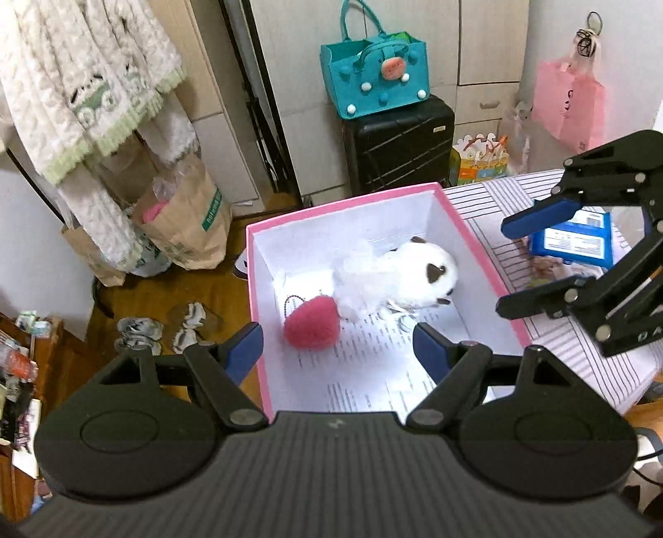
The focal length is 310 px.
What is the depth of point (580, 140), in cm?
72.3
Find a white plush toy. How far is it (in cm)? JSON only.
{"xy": [414, 271], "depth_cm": 29.1}
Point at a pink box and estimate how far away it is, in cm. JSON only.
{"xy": [489, 265], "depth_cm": 24.4}
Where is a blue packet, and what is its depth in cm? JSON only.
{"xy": [576, 244], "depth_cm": 31.3}
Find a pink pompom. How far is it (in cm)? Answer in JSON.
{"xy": [311, 325], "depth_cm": 30.7}
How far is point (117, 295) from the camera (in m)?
1.215
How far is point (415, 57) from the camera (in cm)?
71.9
